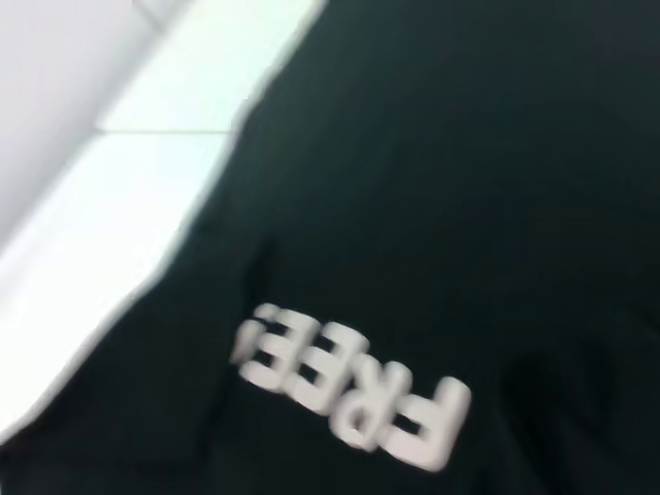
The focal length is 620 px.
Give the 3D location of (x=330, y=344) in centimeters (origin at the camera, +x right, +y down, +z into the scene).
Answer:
(-0.4, 5.8, 38.3)

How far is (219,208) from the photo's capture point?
0.534 metres

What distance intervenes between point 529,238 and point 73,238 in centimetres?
47.6

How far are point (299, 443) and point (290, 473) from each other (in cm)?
1.7

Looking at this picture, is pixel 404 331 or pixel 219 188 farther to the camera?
pixel 219 188

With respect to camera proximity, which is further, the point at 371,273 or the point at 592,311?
the point at 371,273

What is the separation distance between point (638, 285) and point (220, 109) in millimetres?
461

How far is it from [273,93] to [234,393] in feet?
1.043

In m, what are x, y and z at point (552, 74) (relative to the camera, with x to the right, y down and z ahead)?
(0.145, -0.117, 0.423)

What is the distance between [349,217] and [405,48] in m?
0.177

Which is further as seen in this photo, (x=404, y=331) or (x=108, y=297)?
(x=108, y=297)

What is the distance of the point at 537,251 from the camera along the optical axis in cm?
34.5

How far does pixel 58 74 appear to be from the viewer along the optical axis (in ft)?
2.592

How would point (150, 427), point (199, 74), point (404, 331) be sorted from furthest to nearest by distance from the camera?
point (199, 74) → point (150, 427) → point (404, 331)

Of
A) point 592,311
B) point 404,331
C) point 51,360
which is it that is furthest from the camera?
point 51,360

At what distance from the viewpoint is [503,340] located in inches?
12.70

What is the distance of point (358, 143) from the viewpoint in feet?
1.603

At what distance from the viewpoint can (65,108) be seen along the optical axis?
80.5cm

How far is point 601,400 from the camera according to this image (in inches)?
11.04

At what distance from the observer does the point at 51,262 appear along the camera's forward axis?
2.094ft

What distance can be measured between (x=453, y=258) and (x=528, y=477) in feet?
0.445

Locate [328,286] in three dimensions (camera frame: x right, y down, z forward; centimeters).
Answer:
(-0.5, 2.4, 41.3)

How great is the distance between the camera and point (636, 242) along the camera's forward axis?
0.318 m
